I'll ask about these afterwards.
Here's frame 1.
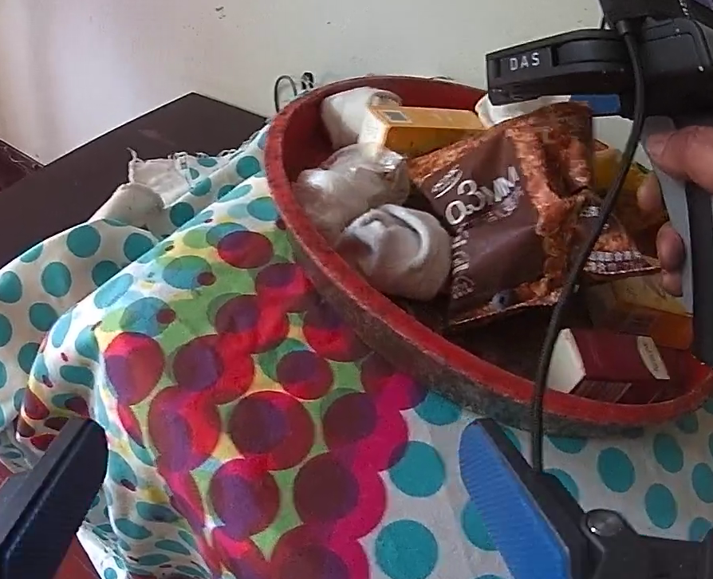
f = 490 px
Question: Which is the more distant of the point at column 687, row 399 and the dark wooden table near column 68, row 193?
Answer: the dark wooden table near column 68, row 193

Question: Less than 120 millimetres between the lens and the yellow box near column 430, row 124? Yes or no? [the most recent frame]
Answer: no

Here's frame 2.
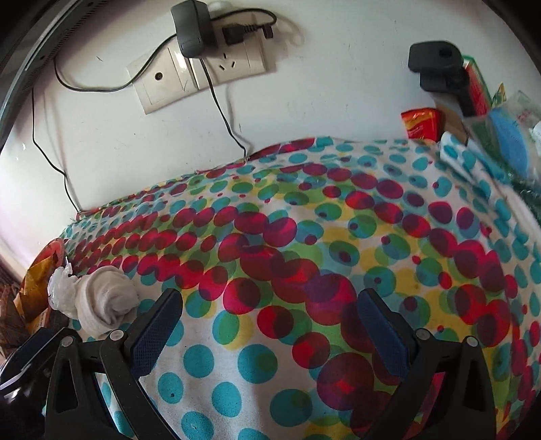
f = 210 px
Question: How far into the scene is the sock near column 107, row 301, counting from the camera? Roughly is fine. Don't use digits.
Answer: one hundred twenty millimetres

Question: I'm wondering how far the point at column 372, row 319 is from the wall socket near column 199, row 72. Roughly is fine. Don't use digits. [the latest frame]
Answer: two hundred eighty-four millimetres

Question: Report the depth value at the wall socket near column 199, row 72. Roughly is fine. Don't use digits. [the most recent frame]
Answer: one hundred eighty-five millimetres

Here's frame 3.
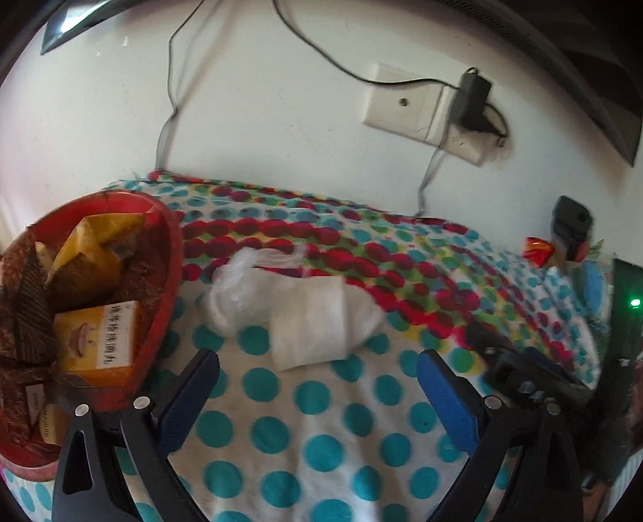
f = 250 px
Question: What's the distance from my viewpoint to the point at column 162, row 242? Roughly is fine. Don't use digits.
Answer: two hundred five millimetres

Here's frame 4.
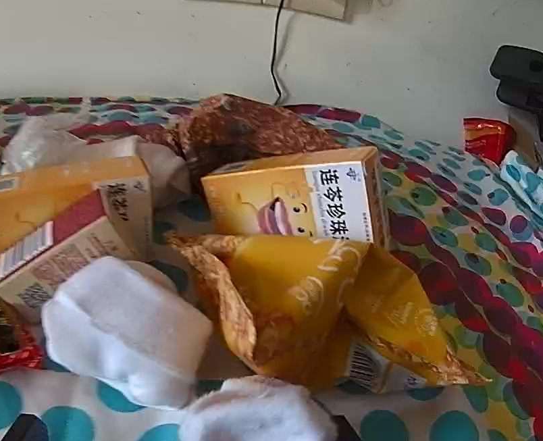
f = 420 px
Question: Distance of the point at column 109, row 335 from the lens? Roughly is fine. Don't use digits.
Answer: one hundred twenty-eight millimetres

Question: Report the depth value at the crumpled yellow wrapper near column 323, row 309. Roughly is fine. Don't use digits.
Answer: one hundred forty millimetres

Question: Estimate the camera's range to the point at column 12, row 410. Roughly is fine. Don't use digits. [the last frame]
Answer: one hundred twenty-seven millimetres

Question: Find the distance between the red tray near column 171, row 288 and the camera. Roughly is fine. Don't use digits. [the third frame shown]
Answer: one hundred forty-two millimetres

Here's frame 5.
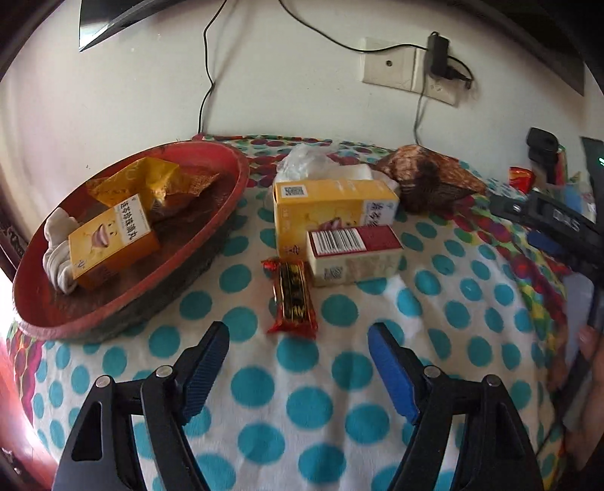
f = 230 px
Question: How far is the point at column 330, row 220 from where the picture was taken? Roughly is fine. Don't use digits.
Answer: one hundred fifty-five millimetres

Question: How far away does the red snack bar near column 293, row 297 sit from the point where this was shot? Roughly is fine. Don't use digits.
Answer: one hundred thirty-five millimetres

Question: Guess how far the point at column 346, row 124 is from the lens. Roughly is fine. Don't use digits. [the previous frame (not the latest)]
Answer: four hundred fifty-eight millimetres

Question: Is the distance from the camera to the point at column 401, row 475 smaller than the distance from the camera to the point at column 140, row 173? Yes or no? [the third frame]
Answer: yes

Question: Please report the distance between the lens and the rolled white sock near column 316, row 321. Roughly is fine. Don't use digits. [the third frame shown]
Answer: one hundred forty-six millimetres

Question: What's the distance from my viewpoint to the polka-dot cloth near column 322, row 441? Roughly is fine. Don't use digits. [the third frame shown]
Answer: one hundred twenty-six millimetres

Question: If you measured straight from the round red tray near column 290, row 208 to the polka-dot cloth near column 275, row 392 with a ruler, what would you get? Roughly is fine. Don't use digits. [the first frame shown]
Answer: eighty-two millimetres

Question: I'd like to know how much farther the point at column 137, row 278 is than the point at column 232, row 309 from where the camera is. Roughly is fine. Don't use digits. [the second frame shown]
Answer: forty millimetres

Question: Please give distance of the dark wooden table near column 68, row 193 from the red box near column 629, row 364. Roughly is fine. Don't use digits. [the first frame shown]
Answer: five hundred forty millimetres

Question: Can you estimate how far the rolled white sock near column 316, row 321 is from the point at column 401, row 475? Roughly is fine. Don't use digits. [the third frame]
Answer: one hundred twenty millimetres

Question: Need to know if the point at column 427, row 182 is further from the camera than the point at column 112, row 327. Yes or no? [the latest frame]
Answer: yes

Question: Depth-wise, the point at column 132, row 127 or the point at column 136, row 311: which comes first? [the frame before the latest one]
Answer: the point at column 136, row 311

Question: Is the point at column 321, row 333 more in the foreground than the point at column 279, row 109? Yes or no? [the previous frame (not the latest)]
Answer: yes

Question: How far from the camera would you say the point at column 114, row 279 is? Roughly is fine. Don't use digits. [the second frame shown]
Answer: one hundred thirty-eight millimetres

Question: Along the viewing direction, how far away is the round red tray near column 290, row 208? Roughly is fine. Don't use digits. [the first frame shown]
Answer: two hundred nineteen millimetres

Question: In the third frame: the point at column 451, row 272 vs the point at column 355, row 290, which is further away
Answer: the point at column 451, row 272

